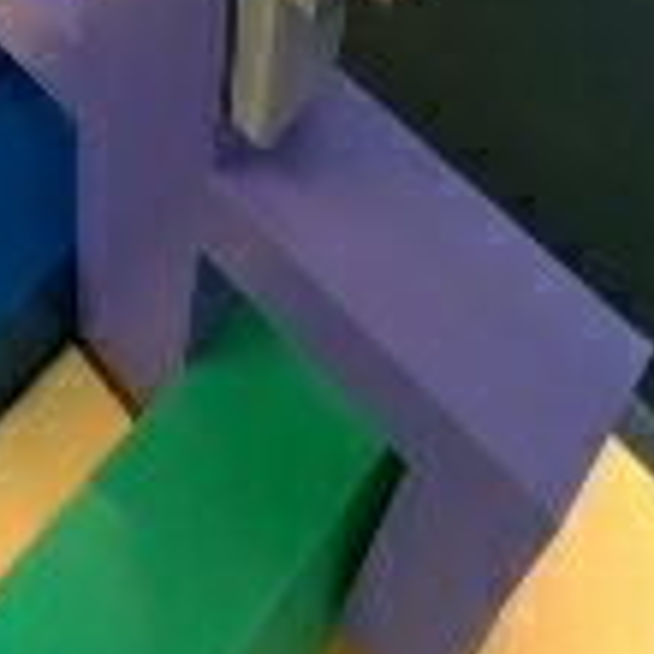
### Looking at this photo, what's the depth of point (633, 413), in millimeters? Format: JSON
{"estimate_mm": 304}

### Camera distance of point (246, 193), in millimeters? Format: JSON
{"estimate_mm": 144}

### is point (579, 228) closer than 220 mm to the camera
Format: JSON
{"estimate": false}

